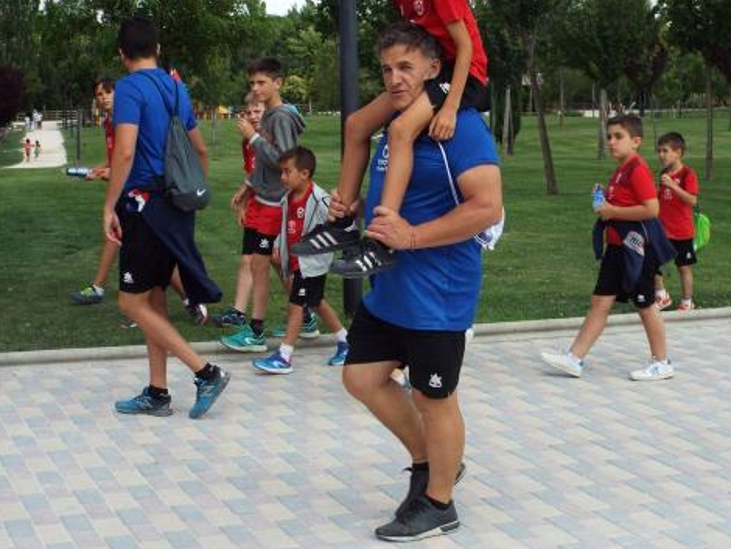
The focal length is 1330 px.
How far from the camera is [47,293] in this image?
35.2 ft

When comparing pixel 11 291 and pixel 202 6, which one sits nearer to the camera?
pixel 11 291

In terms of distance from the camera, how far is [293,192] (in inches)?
317

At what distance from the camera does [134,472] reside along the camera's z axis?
19.5ft

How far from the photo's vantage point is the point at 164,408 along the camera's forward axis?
6976 mm

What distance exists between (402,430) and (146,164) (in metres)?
2.18

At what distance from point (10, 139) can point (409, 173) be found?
222 ft

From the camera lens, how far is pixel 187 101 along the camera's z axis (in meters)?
6.89

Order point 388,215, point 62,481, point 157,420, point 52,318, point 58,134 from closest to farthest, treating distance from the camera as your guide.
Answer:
point 388,215 → point 62,481 → point 157,420 → point 52,318 → point 58,134

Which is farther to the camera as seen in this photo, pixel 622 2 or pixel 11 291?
pixel 622 2

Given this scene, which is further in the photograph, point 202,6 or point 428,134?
point 202,6

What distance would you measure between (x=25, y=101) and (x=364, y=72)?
2517 centimetres

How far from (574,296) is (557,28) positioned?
26.2m

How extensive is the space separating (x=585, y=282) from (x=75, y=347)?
16.2 ft

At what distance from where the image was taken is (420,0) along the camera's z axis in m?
5.43

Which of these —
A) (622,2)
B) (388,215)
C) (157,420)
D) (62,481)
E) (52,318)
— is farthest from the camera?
(622,2)

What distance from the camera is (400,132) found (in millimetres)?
4828

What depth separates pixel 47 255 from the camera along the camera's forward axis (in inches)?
513

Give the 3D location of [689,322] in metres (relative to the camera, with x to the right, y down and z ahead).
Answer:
(2.36, 0.35, 9.65)

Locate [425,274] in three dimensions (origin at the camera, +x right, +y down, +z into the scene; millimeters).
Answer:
(222, 0, 4931)

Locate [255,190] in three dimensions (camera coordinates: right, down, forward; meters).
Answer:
(-0.69, -0.53, 8.41)

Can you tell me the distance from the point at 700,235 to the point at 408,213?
631 cm

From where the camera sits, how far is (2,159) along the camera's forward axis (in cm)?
4621
